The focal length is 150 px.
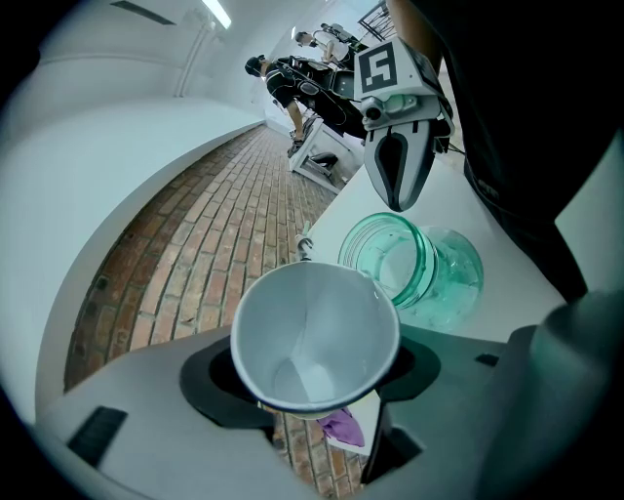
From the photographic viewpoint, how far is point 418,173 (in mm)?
107

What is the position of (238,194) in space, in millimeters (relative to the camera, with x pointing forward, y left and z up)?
(759, 403, 300)

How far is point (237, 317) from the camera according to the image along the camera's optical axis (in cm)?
7.3

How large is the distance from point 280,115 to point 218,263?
4.317m

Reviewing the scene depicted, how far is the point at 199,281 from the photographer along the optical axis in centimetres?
39.0

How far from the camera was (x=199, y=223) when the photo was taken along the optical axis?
1.682 ft

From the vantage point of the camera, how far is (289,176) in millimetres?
1356

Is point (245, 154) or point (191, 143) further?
point (245, 154)

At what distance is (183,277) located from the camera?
1.200ft

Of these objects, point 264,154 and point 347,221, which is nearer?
point 347,221

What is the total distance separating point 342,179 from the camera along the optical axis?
192.5cm

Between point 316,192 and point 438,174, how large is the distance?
1.272m

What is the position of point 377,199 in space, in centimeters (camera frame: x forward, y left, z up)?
(40.1, -20.1, 14.2)

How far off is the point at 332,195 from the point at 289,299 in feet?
5.746

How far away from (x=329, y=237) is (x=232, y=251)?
14.67 inches

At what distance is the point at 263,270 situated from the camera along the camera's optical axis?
552 millimetres

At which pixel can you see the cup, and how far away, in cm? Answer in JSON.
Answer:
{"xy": [317, 336], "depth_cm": 10.6}

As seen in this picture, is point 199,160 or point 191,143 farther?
point 199,160
